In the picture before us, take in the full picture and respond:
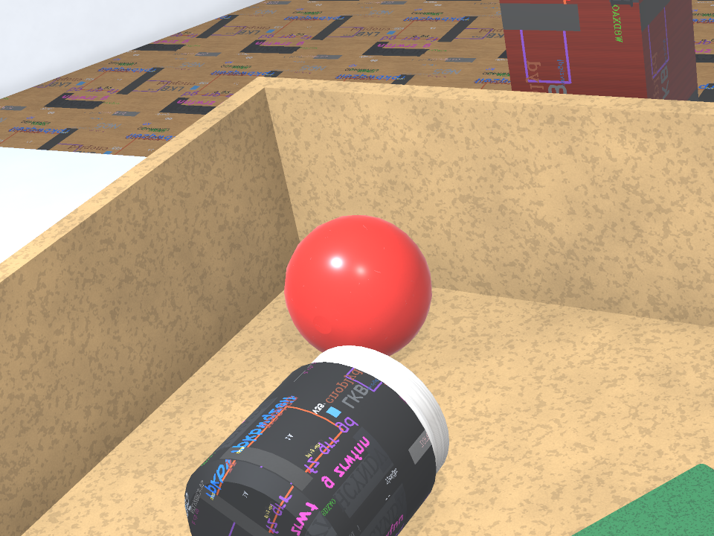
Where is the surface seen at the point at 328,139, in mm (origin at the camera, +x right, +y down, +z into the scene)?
(-16, -71, 782)

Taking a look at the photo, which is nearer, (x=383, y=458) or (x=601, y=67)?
(x=383, y=458)

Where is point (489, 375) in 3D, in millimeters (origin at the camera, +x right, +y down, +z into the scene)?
(66, 54, 711)

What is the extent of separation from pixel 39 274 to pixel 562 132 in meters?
0.26

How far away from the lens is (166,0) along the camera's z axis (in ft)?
11.32

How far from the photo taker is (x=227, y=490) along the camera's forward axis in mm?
553

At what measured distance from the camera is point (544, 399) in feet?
2.25

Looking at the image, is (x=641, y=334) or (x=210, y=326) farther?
(x=210, y=326)

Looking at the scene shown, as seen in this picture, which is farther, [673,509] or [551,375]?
[551,375]

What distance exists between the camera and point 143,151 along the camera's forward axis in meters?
2.88

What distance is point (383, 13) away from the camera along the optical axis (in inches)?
131.66

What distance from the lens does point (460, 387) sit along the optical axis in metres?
0.71

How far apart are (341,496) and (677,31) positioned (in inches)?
12.64

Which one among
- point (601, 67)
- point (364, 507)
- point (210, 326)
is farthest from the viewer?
point (210, 326)

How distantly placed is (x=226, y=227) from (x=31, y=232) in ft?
0.80

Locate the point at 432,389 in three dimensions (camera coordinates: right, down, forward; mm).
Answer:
(38, 61, 709)

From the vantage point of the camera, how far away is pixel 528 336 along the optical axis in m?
0.74

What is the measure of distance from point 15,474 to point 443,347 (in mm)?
226

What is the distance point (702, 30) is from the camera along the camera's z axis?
9.500 feet

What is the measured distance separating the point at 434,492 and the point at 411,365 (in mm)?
106

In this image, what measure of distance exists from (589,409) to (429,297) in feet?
0.34

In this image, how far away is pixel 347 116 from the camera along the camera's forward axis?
766mm

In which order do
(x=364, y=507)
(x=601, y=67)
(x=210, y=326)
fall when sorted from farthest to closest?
(x=210, y=326) > (x=601, y=67) > (x=364, y=507)
